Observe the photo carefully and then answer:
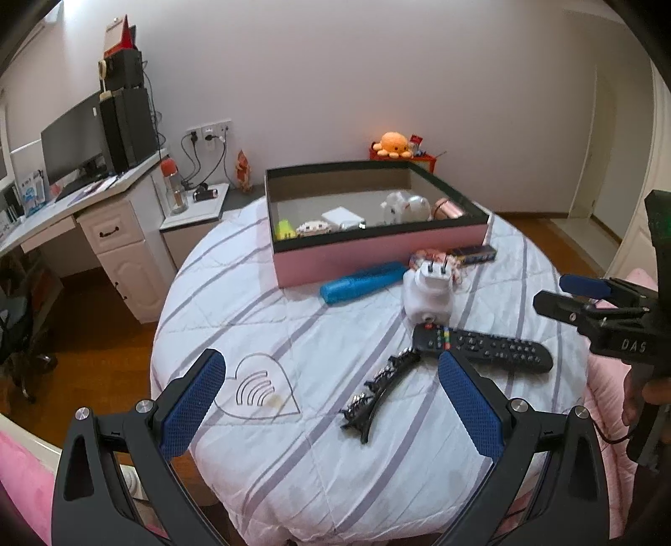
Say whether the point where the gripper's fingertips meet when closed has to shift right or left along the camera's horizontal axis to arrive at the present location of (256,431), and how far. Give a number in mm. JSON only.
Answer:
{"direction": "left", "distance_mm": 53}

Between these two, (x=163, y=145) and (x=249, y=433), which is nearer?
(x=249, y=433)

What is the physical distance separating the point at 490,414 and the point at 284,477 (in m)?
0.143

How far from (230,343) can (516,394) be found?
26.5 centimetres

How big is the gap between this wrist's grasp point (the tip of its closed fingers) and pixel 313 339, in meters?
0.097

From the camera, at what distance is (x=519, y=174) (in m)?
1.616

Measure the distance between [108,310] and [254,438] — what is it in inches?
63.62

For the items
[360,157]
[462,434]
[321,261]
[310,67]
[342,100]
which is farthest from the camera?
[360,157]

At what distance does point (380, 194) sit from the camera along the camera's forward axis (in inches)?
17.83

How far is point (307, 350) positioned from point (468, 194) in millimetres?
1925

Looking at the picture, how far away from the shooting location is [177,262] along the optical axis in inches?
43.32

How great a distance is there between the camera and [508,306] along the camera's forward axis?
0.244 meters

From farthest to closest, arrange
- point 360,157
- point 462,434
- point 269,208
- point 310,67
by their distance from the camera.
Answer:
point 360,157 → point 310,67 → point 269,208 → point 462,434

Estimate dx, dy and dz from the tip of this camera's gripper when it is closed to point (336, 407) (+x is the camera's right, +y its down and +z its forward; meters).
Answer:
(0.006, 0.063, 0.046)

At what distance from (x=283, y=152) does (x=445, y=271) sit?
1268 mm

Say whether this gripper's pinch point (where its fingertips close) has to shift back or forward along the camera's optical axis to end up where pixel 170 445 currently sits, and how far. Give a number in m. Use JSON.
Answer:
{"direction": "back", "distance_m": 0.074}

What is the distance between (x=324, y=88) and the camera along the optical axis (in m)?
1.061

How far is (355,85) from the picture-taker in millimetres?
1072

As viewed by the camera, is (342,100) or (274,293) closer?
(274,293)

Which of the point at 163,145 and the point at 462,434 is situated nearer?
the point at 462,434

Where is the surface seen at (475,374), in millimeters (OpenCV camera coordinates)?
(55, 37, 81)

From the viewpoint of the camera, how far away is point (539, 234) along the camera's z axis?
1.753 meters

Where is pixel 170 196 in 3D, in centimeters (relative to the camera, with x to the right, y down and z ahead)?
(-72.2, -36.4, 98.1)

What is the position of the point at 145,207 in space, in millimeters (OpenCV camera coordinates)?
(-753, -283, 840)

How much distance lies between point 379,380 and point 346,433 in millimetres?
48

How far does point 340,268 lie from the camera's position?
27.8 centimetres

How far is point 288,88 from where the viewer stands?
102.5cm
